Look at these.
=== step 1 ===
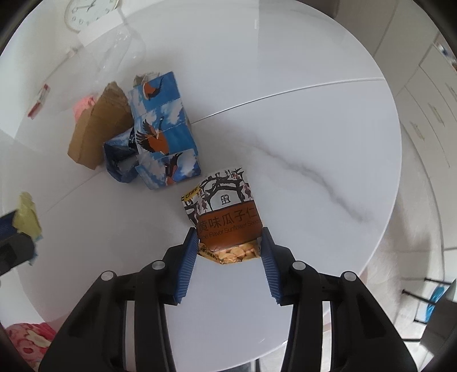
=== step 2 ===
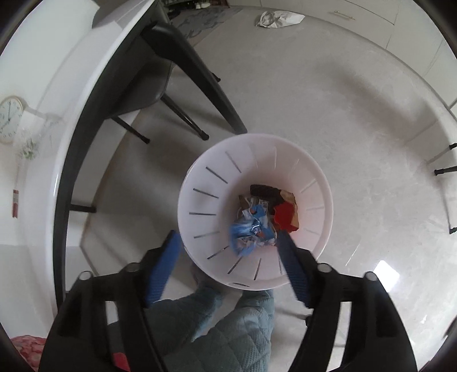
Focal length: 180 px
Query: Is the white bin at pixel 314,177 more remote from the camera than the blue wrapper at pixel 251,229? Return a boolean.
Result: False
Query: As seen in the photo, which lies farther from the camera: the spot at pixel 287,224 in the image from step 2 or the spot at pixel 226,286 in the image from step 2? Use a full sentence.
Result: The spot at pixel 226,286 in the image from step 2 is the more distant one.
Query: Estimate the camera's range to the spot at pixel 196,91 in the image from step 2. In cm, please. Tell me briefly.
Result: Depth: 99.4 cm.
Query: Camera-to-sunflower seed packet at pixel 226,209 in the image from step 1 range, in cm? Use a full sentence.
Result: The camera is 13.0 cm from the sunflower seed packet at pixel 226,209 in the image from step 1.
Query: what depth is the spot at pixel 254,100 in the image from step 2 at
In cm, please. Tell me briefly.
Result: Around 87.0 cm.
